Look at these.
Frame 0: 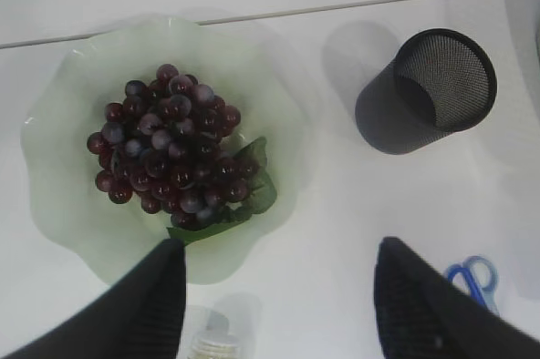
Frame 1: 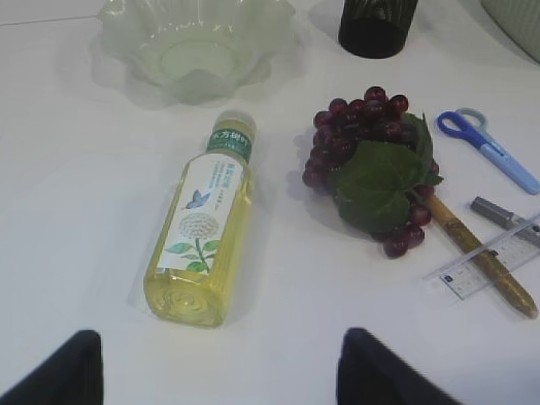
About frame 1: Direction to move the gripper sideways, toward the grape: right.
